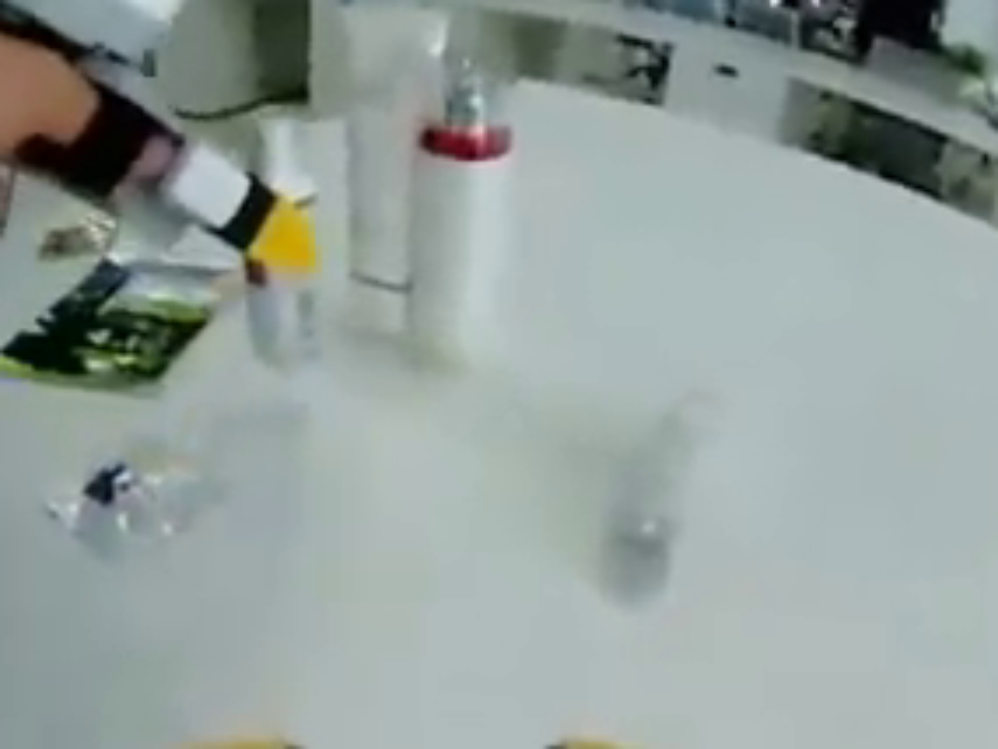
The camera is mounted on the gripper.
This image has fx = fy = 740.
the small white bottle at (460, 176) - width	2 inches
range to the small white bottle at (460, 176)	13 inches
